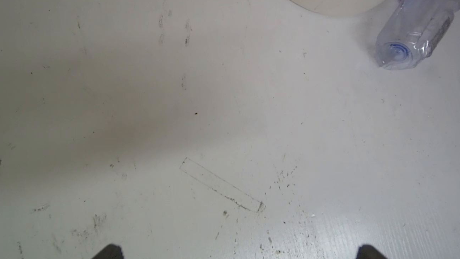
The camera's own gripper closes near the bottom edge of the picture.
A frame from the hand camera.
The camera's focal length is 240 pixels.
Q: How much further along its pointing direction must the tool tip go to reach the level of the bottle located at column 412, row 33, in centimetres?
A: Approximately 19 cm.
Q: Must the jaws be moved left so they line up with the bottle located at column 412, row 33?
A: No
